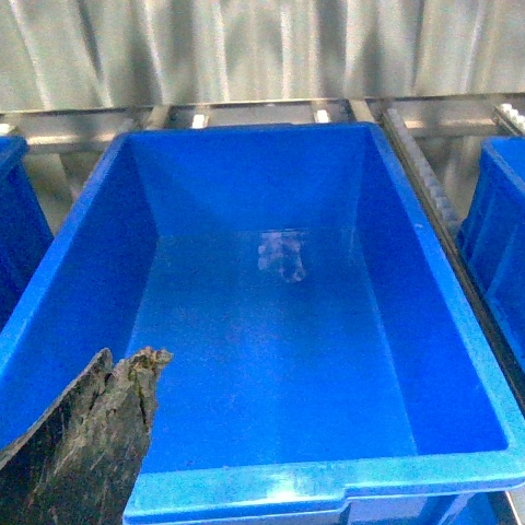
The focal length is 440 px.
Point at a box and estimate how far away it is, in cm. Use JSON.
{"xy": [328, 481], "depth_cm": 23.4}
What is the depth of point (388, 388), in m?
0.487
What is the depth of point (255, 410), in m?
0.470
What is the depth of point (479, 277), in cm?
57.8
